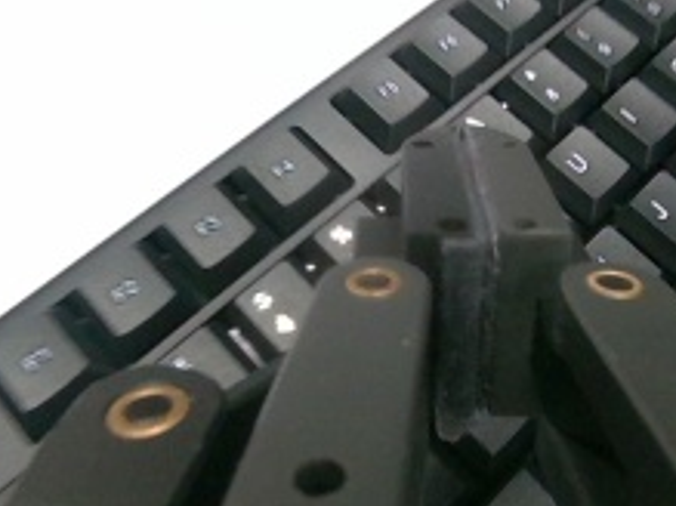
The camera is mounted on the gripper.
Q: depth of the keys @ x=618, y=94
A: It's about 141 mm away.
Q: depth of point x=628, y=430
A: It's about 61 mm away.
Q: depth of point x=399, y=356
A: It's about 68 mm away.
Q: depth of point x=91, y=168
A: It's about 164 mm away.
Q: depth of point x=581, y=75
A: It's about 148 mm away.
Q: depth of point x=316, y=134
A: It's about 142 mm away.
